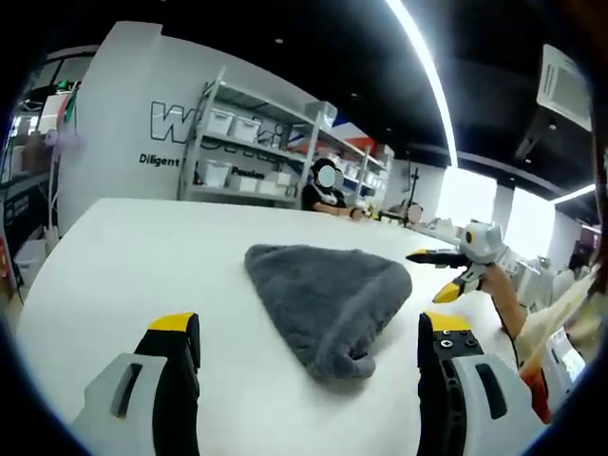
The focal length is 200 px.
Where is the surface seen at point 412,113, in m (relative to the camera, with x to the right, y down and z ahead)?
(2.133, -2.313, 3.191)

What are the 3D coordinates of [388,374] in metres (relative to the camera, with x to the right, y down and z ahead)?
(0.093, 0.168, 0.172)

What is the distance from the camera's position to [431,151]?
4805mm

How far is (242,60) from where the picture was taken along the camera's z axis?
2060 mm

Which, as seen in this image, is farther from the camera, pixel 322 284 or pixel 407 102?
pixel 407 102

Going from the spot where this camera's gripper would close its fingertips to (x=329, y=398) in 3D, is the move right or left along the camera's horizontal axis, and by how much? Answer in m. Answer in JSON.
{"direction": "right", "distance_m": 0.023}

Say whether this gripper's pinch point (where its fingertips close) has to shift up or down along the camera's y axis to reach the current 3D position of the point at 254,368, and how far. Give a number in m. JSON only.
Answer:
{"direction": "down", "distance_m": 0.086}

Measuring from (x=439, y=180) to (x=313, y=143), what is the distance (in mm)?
5175

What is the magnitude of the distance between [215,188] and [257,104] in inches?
47.42

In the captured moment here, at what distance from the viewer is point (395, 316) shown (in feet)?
0.997

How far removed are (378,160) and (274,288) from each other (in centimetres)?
557.9

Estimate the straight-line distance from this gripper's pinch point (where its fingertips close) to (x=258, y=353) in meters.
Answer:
0.109

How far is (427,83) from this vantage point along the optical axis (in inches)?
81.74

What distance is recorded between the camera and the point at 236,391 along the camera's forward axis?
0.123 meters

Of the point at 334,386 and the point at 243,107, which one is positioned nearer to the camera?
the point at 334,386

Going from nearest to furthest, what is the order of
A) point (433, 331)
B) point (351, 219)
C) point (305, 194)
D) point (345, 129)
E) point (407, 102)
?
point (433, 331)
point (351, 219)
point (305, 194)
point (407, 102)
point (345, 129)

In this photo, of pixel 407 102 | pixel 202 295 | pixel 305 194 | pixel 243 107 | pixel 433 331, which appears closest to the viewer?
pixel 433 331

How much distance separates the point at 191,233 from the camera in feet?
1.502

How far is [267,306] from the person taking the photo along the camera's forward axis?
25.3 centimetres

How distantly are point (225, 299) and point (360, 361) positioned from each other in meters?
0.195

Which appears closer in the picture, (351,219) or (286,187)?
(351,219)

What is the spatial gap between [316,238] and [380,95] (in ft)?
11.564

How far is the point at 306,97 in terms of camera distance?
3128 millimetres

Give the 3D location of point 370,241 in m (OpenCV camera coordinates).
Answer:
(0.285, 0.062, 0.872)

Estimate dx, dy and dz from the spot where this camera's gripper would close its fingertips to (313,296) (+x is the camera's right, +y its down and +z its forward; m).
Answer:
(0.010, 0.042, 0.136)

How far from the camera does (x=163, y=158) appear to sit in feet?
6.090

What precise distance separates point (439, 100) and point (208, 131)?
2.920 m
